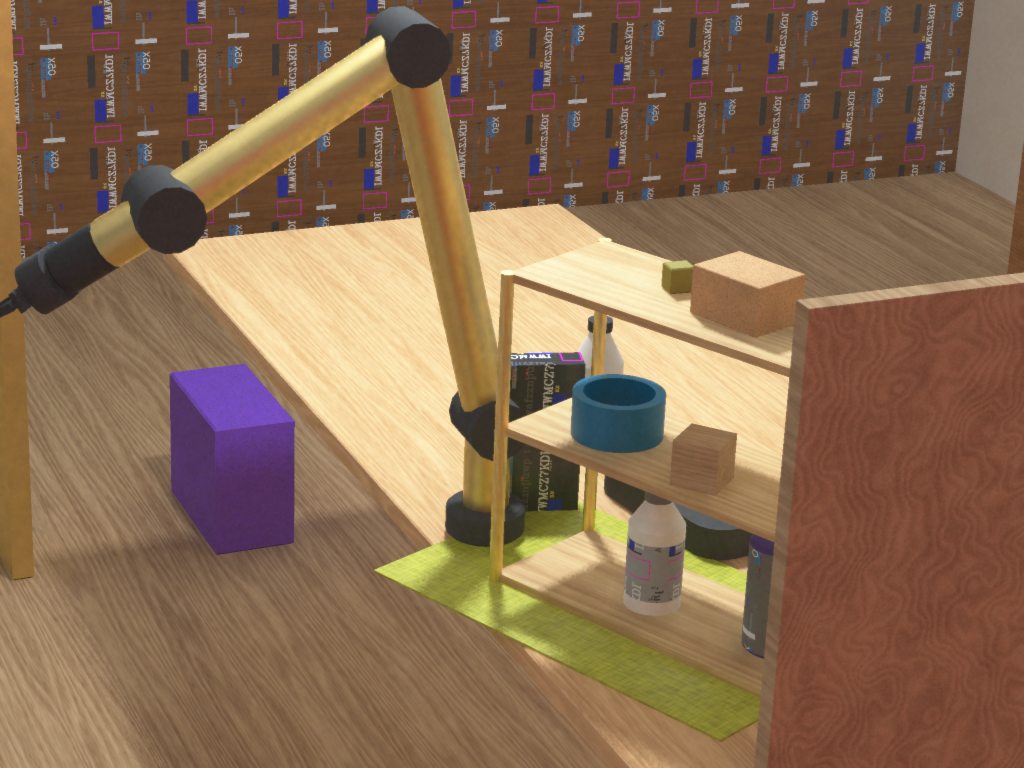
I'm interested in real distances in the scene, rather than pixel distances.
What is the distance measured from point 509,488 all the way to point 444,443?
26.6cm

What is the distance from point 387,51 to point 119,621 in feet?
5.612

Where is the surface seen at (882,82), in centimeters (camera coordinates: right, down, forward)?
(95.7, -77.8, 617.6)

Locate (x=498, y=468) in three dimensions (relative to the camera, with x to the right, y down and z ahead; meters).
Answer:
(-0.014, 0.089, 2.518)

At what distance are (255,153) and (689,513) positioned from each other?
71.7 centimetres

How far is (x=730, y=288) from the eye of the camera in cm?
230.6

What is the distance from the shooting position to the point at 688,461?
236.7 cm

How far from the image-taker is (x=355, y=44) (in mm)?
5574

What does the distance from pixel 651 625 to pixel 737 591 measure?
0.419 ft

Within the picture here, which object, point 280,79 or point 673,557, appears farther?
point 280,79

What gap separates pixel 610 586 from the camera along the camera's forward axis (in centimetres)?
255.0

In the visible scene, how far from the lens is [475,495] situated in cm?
264.3

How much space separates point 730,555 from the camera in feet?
8.661

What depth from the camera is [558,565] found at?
2.592 m

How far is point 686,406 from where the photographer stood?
305.1cm

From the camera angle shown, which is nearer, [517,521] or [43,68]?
[517,521]

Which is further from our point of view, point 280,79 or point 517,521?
point 280,79
